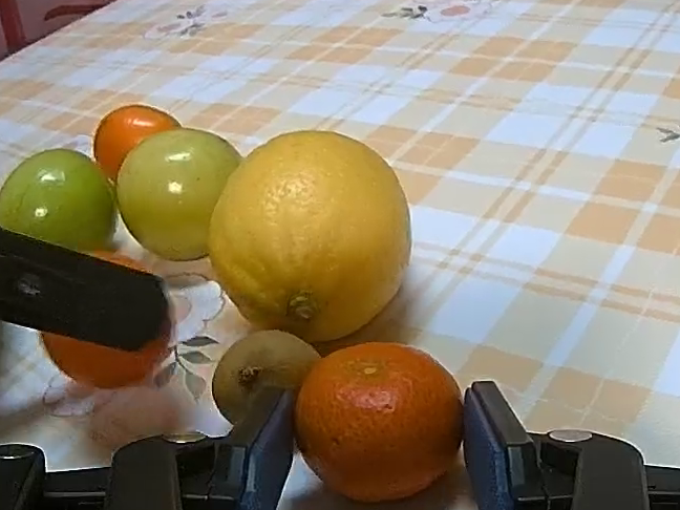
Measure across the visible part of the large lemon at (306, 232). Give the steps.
Physical size ≈ 5.3 cm
Opposite edges: (215, 207), (407, 260)
Size in the image = √((407 − 215)² + (260 − 207)²) = 199 px
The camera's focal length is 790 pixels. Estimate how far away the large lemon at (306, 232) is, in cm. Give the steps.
Depth = focal length × physical size / size in the image = 790 × 5.3 / 199 = 21.0 cm
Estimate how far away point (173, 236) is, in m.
0.254
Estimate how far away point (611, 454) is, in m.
0.092
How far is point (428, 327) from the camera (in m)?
0.217
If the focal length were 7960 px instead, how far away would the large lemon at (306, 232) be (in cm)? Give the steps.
Depth = focal length × physical size / size in the image = 7960 × 5.3 / 199 = 212.0 cm
